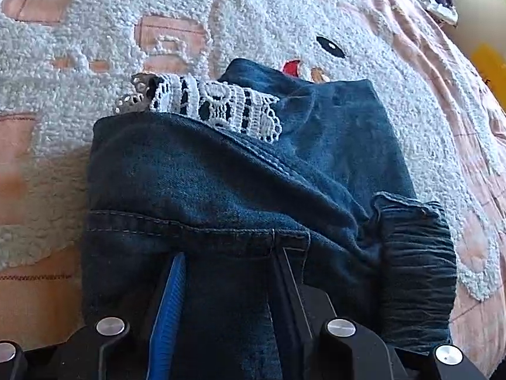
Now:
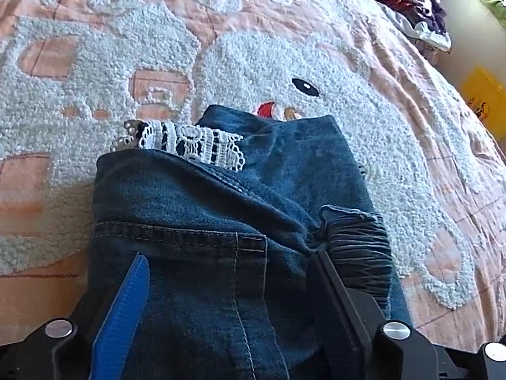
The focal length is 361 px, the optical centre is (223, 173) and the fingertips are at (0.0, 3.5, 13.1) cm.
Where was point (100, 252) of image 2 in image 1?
[102, 250]
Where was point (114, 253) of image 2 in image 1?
[121, 252]
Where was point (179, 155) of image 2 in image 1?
[202, 120]
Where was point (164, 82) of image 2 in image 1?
[176, 30]
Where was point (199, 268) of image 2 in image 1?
[225, 268]
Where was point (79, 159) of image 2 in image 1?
[72, 121]
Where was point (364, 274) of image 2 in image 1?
[426, 286]
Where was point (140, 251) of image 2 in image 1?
[153, 250]
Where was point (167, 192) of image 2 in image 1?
[187, 173]
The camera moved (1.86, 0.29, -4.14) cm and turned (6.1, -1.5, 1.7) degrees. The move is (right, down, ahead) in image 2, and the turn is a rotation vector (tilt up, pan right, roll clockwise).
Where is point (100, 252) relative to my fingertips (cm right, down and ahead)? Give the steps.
Match in image 1: (102, 250)
Lens distortion: small
Corrected for the turn = (102, 250) rotated by (-6.1, 1.5, -1.7) degrees = (112, 294)
Parallax in y = 294 - 252 = 42 px
Pixels from centre = 294 - 173 = 121 px
Depth = (focal length × move down - pixels from centre × move ahead) / parallax = (361 × 0.29 - 121 × (-4.14)) / 42 = (104.69 - (-500.94)) / 42 = 605.63 / 42 = 14.4 cm
Right of the camera ≈ -5.2 cm
Down from the camera ≈ 3.4 cm
Offset = (right, down, depth) - fingertips = (-5.2, 3.4, 14.4) - (0.0, 3.5, 13.1) = (-5.2, -0.1, 1.3) cm
Between the fingers? no
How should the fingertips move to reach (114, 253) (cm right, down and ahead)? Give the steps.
Match in image 1: (121, 252)
Lens distortion: small
Corrected for the turn = (121, 252) rotated by (-6.1, 1.5, -1.7) degrees = (131, 296)
Parallax in y = 296 - 253 = 43 px
Pixels from centre = 296 - 173 = 123 px
Depth = (focal length × move down - pixels from centre × move ahead) / parallax = (361 × 0.29 - 123 × (-4.14)) / 43 = (104.69 - (-509.22)) / 43 = 613.91 / 43 = 14.3 cm
Right of the camera ≈ -4.5 cm
Down from the camera ≈ 3.4 cm
Offset = (right, down, depth) - fingertips = (-4.5, 3.4, 14.3) - (0.0, 3.5, 13.1) = (-4.5, -0.1, 1.2) cm
Between the fingers? maybe
